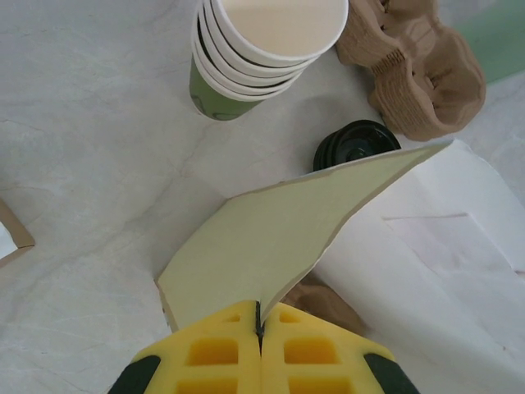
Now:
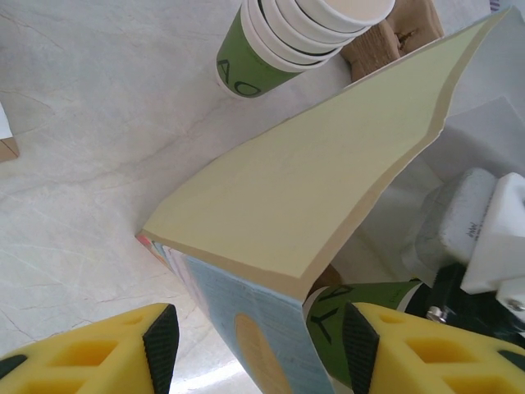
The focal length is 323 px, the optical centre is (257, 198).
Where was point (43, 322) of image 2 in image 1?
[98, 378]
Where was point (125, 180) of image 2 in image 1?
[133, 236]
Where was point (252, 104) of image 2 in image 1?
[236, 123]
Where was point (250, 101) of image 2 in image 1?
[234, 121]
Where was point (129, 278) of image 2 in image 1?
[161, 323]
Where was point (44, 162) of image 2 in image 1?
[58, 242]
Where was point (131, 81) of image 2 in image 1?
[114, 140]
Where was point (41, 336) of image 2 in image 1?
[100, 390]
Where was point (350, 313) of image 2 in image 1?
on the gripper
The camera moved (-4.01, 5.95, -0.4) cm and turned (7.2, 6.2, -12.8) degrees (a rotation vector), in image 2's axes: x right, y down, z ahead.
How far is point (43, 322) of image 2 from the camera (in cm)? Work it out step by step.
Same point in image 1: (98, 378)
Lens distortion: small
Corrected for the turn = (98, 378) rotated by (-7.2, -6.2, 12.8) degrees = (-11, 399)
Disparity in y = 399 - 322 = 77 px
Pixels from centre = 399 - 198 = 201 px
Depth = (focal length × move down - pixels from centre × move ahead) / disparity = (323 × 5.95 - 201 × (-0.4)) / 77 = (1921.85 - (-80.4)) / 77 = 2002.25 / 77 = 26.0 cm
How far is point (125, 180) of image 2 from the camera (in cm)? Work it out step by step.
Same point in image 1: (133, 236)
Lens distortion: small
Corrected for the turn = (133, 236) rotated by (-7.2, -6.2, 12.8) degrees = (78, 246)
Disparity in y = 246 - 180 = 66 px
Pixels from centre = 246 - 198 = 48 px
Depth = (focal length × move down - pixels from centre × move ahead) / disparity = (323 × 5.95 - 48 × (-0.4)) / 66 = (1921.85 - (-19.2)) / 66 = 1941.05 / 66 = 29.4 cm
